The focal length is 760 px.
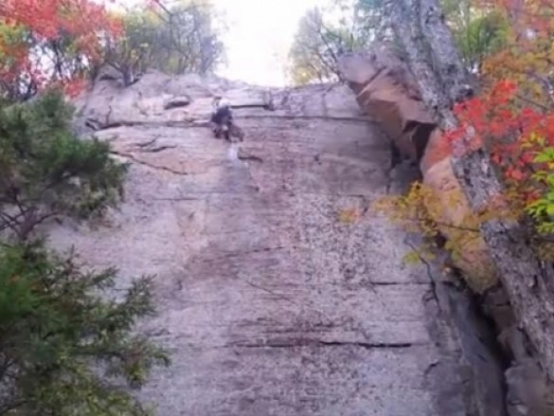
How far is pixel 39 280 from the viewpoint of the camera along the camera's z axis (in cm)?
543

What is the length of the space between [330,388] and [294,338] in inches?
31.7

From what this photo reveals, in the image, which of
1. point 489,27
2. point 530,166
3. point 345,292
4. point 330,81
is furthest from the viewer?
point 330,81

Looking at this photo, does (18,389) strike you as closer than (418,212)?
Yes

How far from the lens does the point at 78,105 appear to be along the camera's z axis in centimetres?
1344

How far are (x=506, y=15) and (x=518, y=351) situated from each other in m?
4.80

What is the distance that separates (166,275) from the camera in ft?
33.5

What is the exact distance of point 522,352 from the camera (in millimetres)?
9416

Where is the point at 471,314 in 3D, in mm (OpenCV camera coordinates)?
(2611, 1427, 10260)

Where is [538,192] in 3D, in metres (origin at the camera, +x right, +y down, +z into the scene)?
(2.70, -0.16, 7.89)

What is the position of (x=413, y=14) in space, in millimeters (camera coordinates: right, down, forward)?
(1824, -2586, 10191)

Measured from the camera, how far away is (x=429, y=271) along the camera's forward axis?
10.4m

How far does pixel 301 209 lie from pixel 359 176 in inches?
49.4

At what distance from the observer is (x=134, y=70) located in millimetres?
14640

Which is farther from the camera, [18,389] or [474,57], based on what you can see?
[474,57]

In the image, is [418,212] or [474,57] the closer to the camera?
[418,212]

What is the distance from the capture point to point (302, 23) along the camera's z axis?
54.4 ft

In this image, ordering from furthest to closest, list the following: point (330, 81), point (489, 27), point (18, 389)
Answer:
1. point (330, 81)
2. point (489, 27)
3. point (18, 389)

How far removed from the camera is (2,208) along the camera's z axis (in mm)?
8678

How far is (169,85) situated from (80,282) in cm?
861

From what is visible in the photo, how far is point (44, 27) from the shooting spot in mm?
9045

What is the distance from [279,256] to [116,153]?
10.5 feet

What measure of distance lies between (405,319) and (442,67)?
321cm
